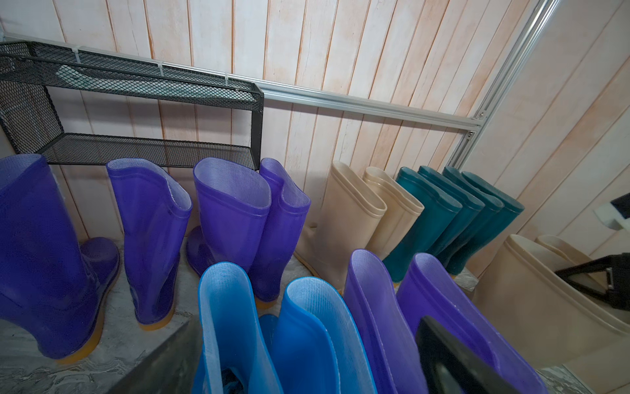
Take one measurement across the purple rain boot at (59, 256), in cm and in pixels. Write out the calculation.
Physical span ≈ 23.6 cm
Edges: (59, 191), (59, 361)
Span in pixels = 361 - 191 = 170 px
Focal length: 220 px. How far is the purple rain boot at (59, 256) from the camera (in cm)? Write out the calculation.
Distance = focal length × physical span / span in pixels = 220 × 23.6 / 170 = 30.5 cm
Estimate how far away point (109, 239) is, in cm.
49.3
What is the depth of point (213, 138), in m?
0.510
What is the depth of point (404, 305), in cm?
27.6
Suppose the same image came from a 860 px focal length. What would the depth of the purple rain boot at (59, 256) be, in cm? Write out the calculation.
Distance = focal length × physical span / span in pixels = 860 × 23.6 / 170 = 119.4 cm
